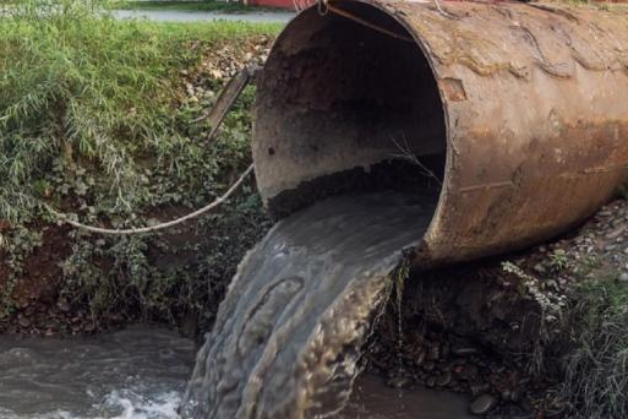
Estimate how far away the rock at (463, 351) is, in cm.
533.2
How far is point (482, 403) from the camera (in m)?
5.02
